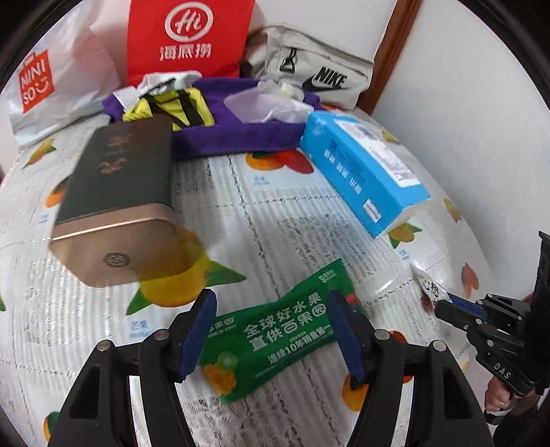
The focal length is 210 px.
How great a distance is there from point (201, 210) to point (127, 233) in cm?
8.8

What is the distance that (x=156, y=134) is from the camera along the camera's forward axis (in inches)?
4.83

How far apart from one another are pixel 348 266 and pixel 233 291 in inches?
3.90

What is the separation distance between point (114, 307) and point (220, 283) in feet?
0.262

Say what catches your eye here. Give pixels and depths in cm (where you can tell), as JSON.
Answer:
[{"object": "green snack packet", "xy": [275, 330], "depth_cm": 12.4}, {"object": "purple cloth", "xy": [234, 138], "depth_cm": 20.2}, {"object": "blue tissue pack", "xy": [361, 169], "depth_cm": 18.5}, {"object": "Nike bag", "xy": [316, 79], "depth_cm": 36.1}, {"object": "yellow pouch", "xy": [172, 107], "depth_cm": 19.4}, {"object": "red Hi bag", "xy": [189, 38]}]

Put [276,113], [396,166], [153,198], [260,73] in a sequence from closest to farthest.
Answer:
[153,198] < [396,166] < [276,113] < [260,73]

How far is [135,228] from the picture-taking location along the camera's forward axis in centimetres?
8.7

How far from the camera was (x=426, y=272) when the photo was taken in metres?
0.195

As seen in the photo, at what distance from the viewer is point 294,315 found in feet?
0.433

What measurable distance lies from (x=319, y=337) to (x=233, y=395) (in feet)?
0.221

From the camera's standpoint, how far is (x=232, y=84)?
0.313 m

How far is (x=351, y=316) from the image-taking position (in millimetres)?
85

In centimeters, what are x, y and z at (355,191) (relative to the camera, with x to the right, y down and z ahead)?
(8.7, -4.9, 20.2)

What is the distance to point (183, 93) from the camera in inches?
7.68

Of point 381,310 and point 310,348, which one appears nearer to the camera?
point 310,348

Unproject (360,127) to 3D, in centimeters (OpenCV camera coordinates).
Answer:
(11.6, -14.5, 22.9)

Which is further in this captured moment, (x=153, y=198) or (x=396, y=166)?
(x=396, y=166)

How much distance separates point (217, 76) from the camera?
0.966ft
